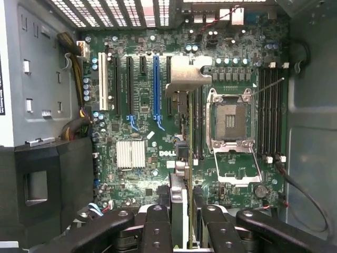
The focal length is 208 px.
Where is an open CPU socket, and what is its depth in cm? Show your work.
Location: (230, 120)
Opposite edges: (205, 139), (254, 135)
Apparent size = √((254 - 205)² + (139 - 135)²) = 49 px
Real size ≈ 7.7 cm
Distance = focal length · real size / apparent size = 208 · 7.7 / 49 = 32.7 cm
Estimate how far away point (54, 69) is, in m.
0.256
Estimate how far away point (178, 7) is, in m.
0.288
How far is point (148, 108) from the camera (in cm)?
32.5
